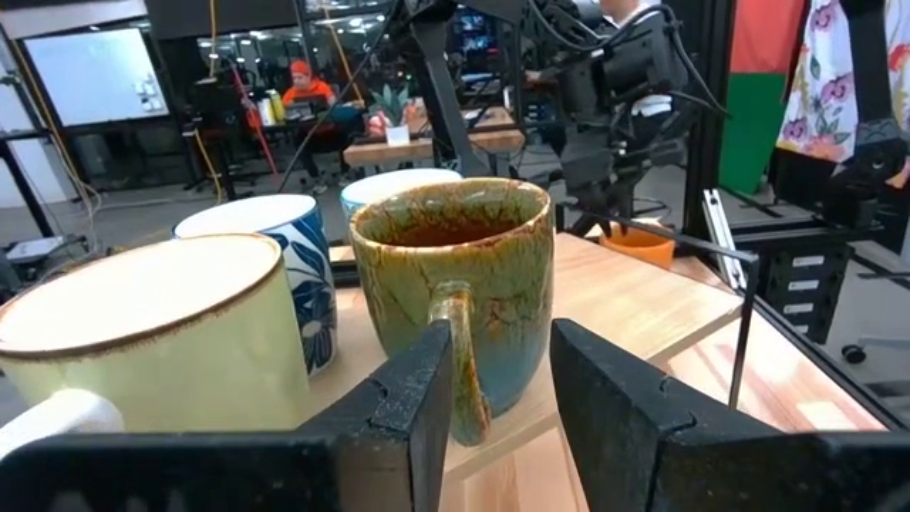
1. How far does the TCP still need to travel forward to reach the level of the dark brown mug at pixel 455,307?
0.059 m
2. what's the side-to-side gap from the fingers to the dark brown mug at pixel 455,307
left: 0.012 m
